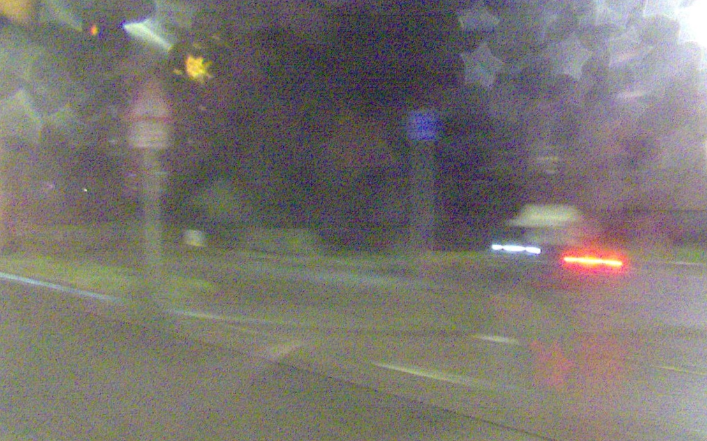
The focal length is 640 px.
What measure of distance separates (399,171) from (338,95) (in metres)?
2.46

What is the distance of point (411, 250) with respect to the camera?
16828 millimetres

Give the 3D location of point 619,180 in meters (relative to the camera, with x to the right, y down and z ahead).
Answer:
(7.77, -1.12, 17.81)

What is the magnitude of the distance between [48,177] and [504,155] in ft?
106

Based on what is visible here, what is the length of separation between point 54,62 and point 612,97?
35.3 m

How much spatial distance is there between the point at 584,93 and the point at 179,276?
52.4 ft

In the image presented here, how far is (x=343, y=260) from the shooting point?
571 inches

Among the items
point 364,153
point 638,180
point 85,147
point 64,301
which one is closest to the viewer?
point 64,301

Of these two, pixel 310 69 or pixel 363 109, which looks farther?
pixel 310 69

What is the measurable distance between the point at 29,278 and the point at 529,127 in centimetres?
1173

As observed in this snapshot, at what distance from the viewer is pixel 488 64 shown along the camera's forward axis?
14409mm

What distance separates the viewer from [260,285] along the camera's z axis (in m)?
11.7

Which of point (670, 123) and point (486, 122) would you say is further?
point (670, 123)

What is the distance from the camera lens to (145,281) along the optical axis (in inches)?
492

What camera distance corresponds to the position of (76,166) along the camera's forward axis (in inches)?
1678

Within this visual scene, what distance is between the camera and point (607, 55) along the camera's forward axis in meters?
21.8

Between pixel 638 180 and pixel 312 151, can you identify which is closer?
pixel 312 151

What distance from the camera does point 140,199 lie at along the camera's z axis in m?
50.4

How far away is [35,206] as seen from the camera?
1684 inches

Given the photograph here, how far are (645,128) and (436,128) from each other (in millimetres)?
12326

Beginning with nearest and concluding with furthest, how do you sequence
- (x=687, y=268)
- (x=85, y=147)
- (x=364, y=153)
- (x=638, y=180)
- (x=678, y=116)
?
(x=687, y=268)
(x=364, y=153)
(x=638, y=180)
(x=678, y=116)
(x=85, y=147)

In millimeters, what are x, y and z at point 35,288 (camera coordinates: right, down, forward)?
(-6169, 1281, 13510)

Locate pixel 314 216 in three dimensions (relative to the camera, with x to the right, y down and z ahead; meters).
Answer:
(-0.97, -0.10, 16.77)
